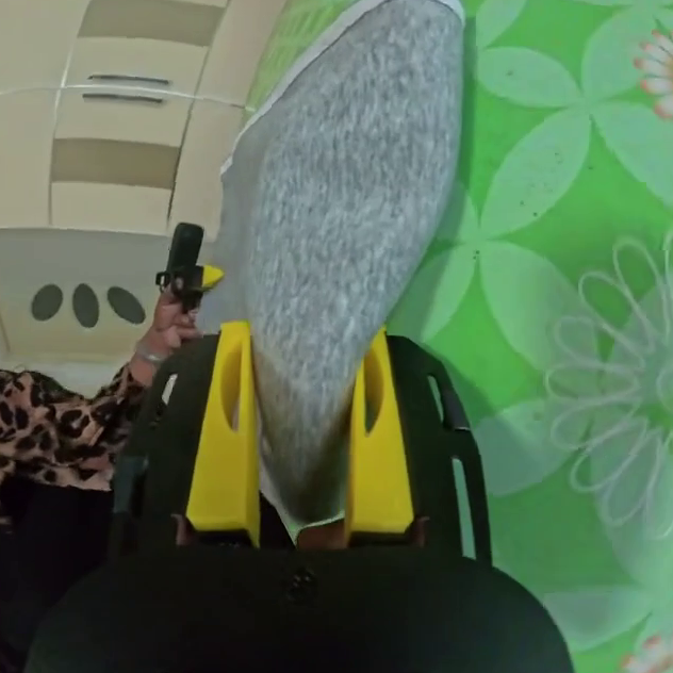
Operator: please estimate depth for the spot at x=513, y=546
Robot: 81 millimetres.
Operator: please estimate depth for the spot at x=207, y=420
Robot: 75 millimetres.
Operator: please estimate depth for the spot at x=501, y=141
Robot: 96 millimetres.
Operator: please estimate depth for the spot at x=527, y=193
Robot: 90 millimetres.
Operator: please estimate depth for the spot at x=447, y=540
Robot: 56 millimetres.
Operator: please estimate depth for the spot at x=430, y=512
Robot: 61 millimetres.
